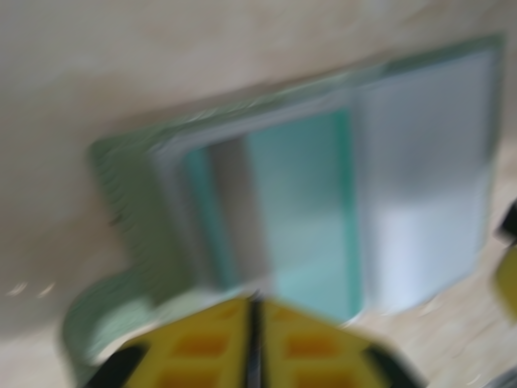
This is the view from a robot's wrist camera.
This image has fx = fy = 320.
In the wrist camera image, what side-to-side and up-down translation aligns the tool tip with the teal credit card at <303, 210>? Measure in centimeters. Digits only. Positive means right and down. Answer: (1.6, -2.0)
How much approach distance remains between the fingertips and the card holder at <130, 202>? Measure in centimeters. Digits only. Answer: 1.2
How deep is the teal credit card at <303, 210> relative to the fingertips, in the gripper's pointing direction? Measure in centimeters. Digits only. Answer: 2.7
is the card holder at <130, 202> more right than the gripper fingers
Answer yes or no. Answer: No
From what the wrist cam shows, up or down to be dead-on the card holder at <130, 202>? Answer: up
